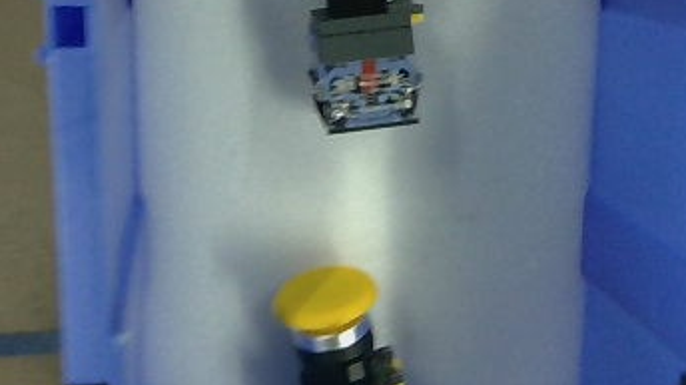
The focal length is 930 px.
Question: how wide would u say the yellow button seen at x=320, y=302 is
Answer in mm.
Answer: 37

